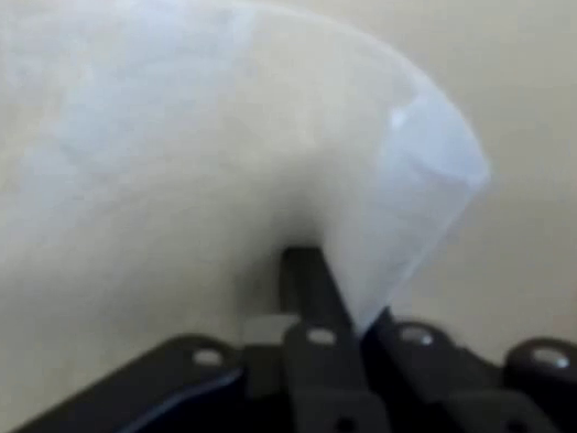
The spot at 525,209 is 0 millimetres above the work surface.
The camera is 147 millimetres above the work surface.
